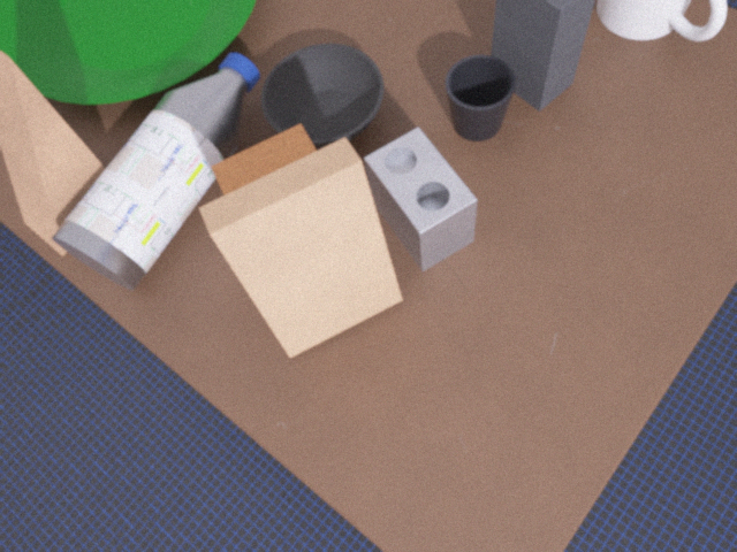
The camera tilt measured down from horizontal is 66 degrees.
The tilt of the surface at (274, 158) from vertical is 90 degrees.
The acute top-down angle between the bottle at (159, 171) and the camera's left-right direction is 60 degrees.
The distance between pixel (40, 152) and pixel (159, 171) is 0.077m.
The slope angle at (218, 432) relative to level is 0 degrees.
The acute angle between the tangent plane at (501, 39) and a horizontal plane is 90 degrees.
